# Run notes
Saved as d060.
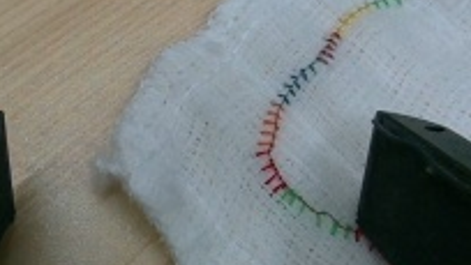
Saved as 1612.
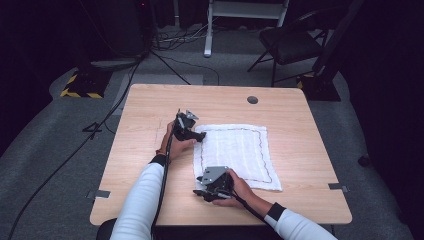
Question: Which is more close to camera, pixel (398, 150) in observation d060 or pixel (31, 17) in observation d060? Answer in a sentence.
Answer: Of pixel (398, 150) in observation d060 and pixel (31, 17) in observation d060, the camera is closer to pixel (398, 150) in observation d060.

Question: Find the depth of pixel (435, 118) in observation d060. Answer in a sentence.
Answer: The photo places pixel (435, 118) in observation d060 at a depth of 0.12 m.

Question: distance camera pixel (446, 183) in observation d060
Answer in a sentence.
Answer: The estimated depth of pixel (446, 183) in observation d060 from the camera is 0.08 m.

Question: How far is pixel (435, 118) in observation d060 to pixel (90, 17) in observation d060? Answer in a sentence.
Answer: Pixel (435, 118) in observation d060 and pixel (90, 17) in observation d060 are 0.08 m apart.

